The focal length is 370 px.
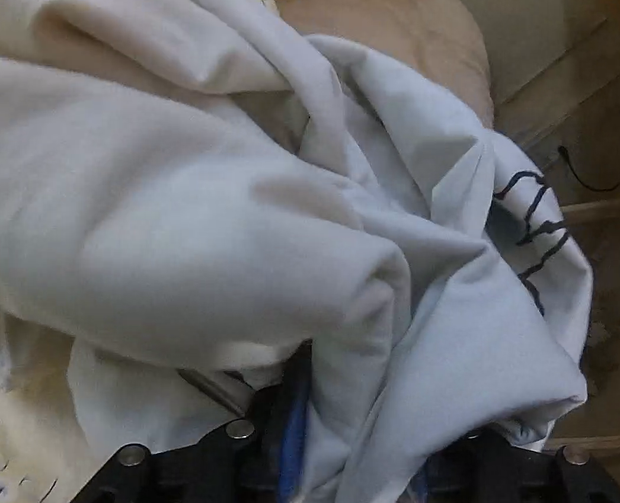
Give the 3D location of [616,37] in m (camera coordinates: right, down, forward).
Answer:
(0.511, -0.388, 0.383)

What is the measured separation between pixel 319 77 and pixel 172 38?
49mm

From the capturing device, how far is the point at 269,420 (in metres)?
0.076

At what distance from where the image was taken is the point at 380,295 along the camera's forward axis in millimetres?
80

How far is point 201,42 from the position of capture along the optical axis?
9.0 cm

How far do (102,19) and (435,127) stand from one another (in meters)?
0.112

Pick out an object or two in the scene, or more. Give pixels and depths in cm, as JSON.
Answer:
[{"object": "pale blue shirt", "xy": [244, 201], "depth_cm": 6.9}]

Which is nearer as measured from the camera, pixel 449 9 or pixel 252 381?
pixel 252 381

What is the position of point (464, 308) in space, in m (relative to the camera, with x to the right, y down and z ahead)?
(0.038, 0.014, 0.084)

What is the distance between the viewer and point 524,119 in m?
0.623

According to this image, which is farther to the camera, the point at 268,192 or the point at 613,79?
the point at 613,79

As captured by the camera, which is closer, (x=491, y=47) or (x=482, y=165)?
(x=482, y=165)

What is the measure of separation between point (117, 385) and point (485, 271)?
108 millimetres

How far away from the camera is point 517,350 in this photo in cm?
7.3

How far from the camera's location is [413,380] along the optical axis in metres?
0.076

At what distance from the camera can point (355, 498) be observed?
69 millimetres

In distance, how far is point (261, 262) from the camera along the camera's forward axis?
0.066m

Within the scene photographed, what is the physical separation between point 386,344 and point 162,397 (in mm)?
63
